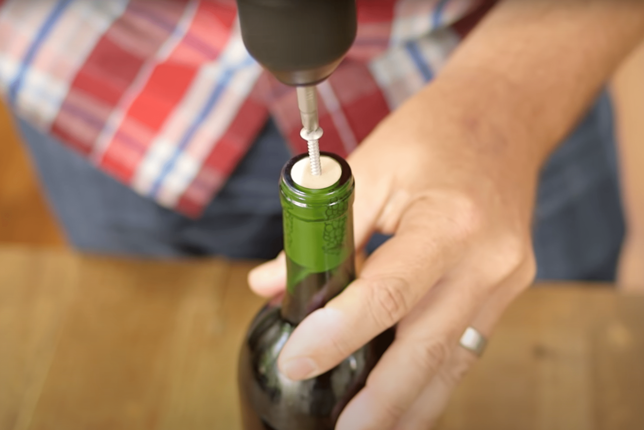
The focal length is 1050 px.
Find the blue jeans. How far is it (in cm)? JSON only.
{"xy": [257, 206], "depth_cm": 73.5}
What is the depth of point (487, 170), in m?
0.557
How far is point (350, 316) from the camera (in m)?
0.485
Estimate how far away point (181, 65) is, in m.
0.691
